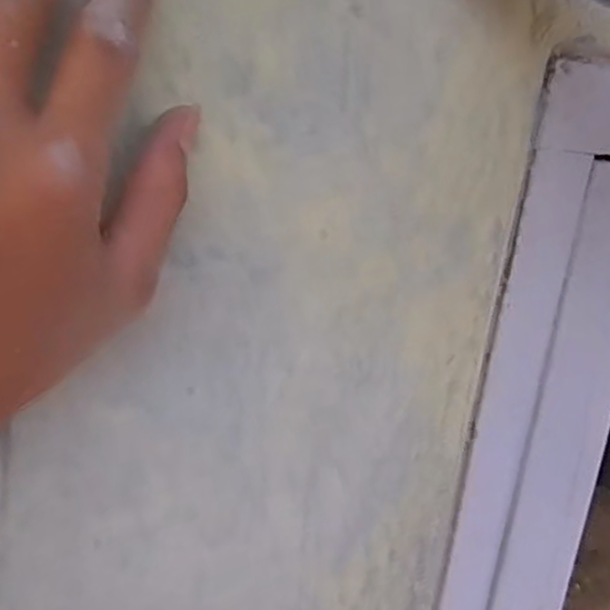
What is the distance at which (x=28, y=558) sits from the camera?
0.29m

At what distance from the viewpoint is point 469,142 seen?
0.29 metres

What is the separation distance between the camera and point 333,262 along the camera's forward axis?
11.33 inches

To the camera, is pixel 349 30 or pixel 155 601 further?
pixel 155 601

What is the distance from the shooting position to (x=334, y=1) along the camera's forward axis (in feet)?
0.81

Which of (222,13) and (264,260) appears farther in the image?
(264,260)

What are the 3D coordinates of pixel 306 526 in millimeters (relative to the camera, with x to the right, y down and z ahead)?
(2, 111, 337)

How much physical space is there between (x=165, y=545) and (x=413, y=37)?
0.804 ft

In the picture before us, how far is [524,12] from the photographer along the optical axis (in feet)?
0.90

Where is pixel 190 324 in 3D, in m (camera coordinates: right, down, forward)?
(-0.045, 0.008, 0.274)

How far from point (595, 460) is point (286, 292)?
0.820ft

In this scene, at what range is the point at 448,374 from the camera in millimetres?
336

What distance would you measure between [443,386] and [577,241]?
105 mm

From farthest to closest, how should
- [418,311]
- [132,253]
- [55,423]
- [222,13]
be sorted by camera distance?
[418,311] > [55,423] > [222,13] > [132,253]

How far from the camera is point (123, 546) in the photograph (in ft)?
0.98

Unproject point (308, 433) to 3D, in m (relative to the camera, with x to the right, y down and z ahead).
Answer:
(0.003, 0.061, 0.317)

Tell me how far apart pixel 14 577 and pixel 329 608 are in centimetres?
16.3

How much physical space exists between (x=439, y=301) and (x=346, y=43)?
12.7 cm

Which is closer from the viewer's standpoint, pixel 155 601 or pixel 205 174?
pixel 205 174

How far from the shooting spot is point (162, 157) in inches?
8.82

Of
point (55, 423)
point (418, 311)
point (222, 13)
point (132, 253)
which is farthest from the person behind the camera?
point (418, 311)

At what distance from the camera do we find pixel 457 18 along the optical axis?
0.27 metres

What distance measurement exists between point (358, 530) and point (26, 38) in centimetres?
27.3
